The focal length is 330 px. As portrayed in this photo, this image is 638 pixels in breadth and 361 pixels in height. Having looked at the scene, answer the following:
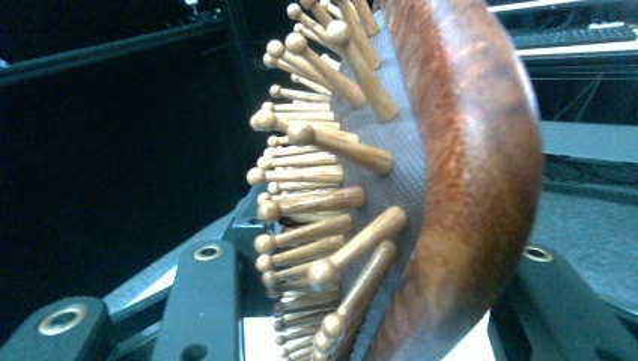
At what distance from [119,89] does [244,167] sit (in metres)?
0.66

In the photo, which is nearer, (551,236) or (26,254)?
(26,254)

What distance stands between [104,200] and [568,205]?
1.90m

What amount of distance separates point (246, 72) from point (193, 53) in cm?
21.7

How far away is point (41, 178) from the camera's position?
0.94 metres

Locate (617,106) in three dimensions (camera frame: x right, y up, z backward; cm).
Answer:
(113.5, 28.1, -123.3)

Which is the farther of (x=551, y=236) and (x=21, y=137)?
(x=551, y=236)

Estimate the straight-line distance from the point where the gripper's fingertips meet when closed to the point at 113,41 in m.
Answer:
1.14

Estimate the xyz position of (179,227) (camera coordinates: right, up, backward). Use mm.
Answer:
(-569, -196, -1339)

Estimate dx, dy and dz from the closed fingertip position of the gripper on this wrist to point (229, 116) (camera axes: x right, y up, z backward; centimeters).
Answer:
(-39.5, 28.2, -130.8)

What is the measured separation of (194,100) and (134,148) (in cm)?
28.5

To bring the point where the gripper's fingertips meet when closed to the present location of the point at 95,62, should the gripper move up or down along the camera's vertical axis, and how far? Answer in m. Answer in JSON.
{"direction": "up", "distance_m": 0.344}

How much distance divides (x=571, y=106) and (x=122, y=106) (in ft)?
5.48

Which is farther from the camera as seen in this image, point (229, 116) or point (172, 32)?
point (229, 116)

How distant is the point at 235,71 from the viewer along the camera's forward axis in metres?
1.37

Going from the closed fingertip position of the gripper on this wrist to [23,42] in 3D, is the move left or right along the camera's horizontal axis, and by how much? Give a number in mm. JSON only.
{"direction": "left", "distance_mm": 763}

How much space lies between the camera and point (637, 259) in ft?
3.90

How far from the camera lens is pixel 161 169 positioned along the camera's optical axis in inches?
48.08

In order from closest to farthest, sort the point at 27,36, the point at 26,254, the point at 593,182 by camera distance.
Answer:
the point at 27,36 → the point at 26,254 → the point at 593,182

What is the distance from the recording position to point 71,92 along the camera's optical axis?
3.074ft

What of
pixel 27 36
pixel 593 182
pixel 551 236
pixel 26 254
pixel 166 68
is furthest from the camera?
pixel 593 182

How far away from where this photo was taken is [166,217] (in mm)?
1278

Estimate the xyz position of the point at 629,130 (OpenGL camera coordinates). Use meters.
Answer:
(1.189, 0.191, -1.242)

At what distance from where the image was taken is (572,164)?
1717 mm

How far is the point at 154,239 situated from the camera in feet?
4.11

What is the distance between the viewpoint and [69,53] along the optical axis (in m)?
0.89

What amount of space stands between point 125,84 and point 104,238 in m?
0.52
